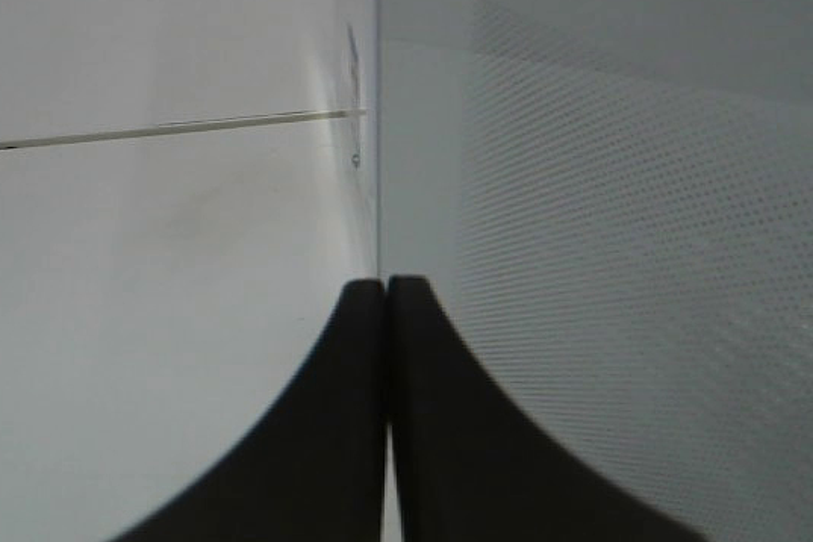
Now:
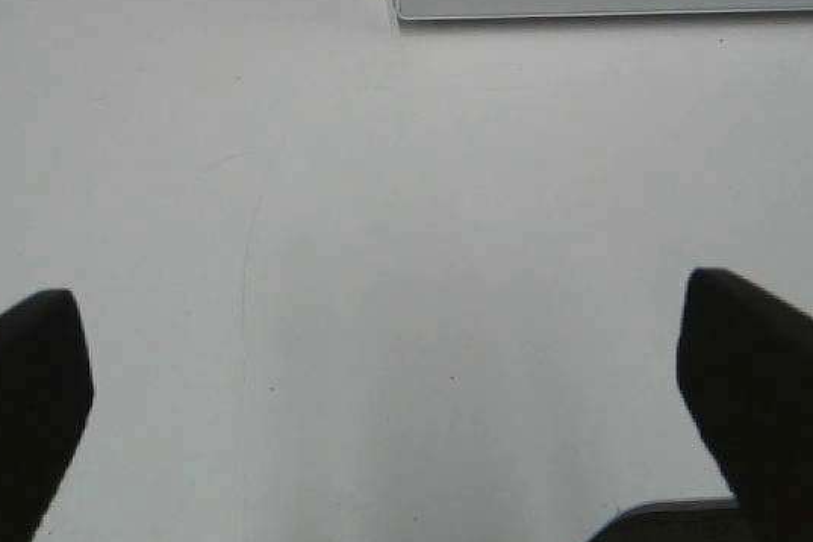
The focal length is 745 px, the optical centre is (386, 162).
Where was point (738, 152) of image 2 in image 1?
out of view
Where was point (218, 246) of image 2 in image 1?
out of view
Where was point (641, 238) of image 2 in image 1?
out of view
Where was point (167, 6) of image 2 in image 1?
[35, 382]
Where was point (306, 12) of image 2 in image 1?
[258, 369]
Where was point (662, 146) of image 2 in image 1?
out of view
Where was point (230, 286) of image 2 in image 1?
out of view
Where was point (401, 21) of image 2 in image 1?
hidden
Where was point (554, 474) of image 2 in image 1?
out of view
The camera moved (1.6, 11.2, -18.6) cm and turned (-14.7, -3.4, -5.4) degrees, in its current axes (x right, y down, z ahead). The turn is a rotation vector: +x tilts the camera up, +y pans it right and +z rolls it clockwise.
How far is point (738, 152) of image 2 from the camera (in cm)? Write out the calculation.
Match in image 1: out of view, so can't triangulate
Depth by eye ≈ 47.8 cm
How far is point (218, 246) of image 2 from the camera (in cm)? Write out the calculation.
Match in image 1: out of view, so can't triangulate
Depth by eye ≈ 43.2 cm
